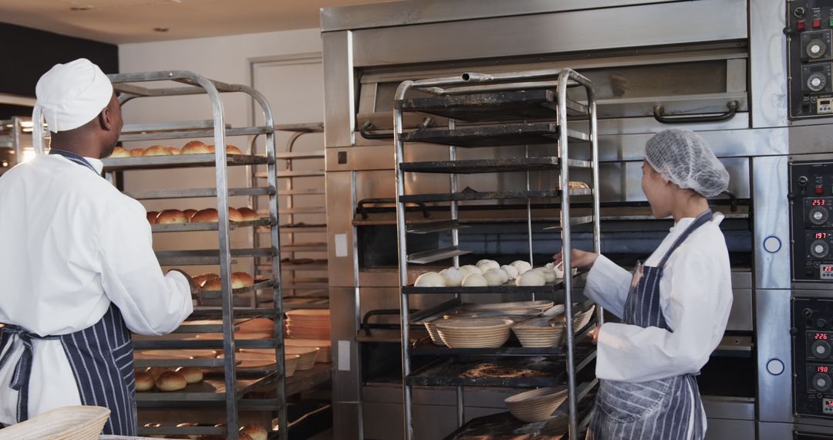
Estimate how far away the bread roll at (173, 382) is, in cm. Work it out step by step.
Endpoints: (155, 382), (187, 382)
Physical size: about 13.3 cm
Size in pixels = 187 - 155 = 32 px
Focal length: about 830 px
Distance from the camera = focal length * physical size / size in pixels = 830 * 13.3 / 32 = 345.0 cm
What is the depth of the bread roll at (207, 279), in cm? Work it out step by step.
Endpoints: (194, 282), (219, 277)
Physical size: about 11.0 cm
Size in pixels = sqrt((219 - 194)^2 + (282 - 277)^2) = 25 px
Distance from the camera = focal length * physical size / size in pixels = 830 * 11.0 / 25 = 365.2 cm
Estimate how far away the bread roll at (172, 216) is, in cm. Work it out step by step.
Endpoints: (155, 220), (188, 218)
Physical size: about 14.0 cm
Size in pixels = sqrt((188 - 155)^2 + (220 - 218)^2) = 33 px
Distance from the camera = focal length * physical size / size in pixels = 830 * 14.0 / 33 = 352.1 cm
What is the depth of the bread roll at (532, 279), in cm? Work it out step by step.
Endpoints: (515, 280), (546, 280)
Physical size: about 9.5 cm
Size in pixels = 546 - 515 = 31 px
Distance from the camera = focal length * physical size / size in pixels = 830 * 9.5 / 31 = 254.4 cm
